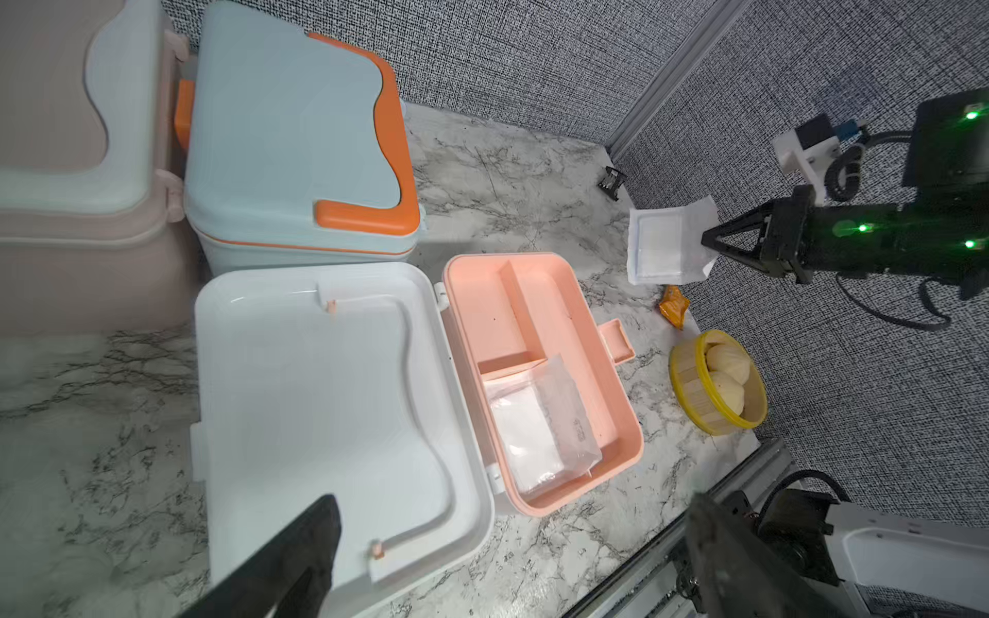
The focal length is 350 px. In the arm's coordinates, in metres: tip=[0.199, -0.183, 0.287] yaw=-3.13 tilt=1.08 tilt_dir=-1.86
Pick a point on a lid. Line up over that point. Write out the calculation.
Lid: at (300, 164)
Spot straight below the gripper: (377, 524)
Gap right in the image ≈ -0.104 m
Gap up in the image ≈ 0.211 m
Image right, in the arm's axes = (cos(yaw), sin(yaw)) = (cos(-3.13), sin(-3.13)) = (-1.000, -0.012)
Image up, in the arm's axes = (-sin(yaw), cos(yaw)) = (0.012, -1.000)
Move = gap right × image right + gap up × image up = -0.104 × (-1.000, -0.012) + 0.211 × (0.012, -1.000) = (0.107, -0.210) m
Target = tip + move = (0.199, -0.183) + (0.107, -0.210) = (0.306, -0.393) m
Length of the move = √(0.107² + (-0.210)²) = 0.236 m
Lined up already (within 0.02 m)? 0.236 ≥ 0.02, so no
